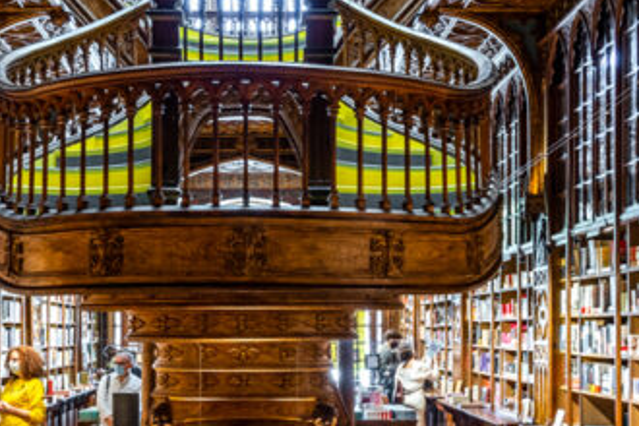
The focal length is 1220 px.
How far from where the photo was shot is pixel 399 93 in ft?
17.3

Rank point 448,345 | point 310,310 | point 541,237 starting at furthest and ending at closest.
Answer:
point 448,345, point 541,237, point 310,310

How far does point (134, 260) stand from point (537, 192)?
6460 millimetres

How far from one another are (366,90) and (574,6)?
5357 millimetres

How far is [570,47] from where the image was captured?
10256 mm

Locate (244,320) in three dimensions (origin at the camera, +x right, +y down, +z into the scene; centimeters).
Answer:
(-40, 57, 649)

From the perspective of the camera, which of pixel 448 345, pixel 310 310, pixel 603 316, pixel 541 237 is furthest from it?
pixel 448 345

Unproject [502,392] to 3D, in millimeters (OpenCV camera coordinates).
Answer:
(1882, 1845, 12704)

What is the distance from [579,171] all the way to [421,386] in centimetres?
327

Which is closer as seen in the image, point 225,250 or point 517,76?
point 225,250

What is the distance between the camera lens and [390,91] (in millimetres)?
5241

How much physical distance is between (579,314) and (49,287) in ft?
18.7

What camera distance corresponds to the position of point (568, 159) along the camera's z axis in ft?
33.8

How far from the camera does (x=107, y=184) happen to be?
17.2 ft

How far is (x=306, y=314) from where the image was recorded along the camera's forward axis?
668 cm

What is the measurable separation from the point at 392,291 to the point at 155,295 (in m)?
1.03

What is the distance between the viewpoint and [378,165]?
6.07 m

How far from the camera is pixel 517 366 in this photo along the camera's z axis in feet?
38.3

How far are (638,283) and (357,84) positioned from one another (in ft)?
14.2

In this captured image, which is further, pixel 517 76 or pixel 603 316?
pixel 517 76

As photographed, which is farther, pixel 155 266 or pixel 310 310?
pixel 310 310

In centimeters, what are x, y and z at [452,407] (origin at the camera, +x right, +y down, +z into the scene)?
(143, 210, 1329)

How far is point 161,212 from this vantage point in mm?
5057
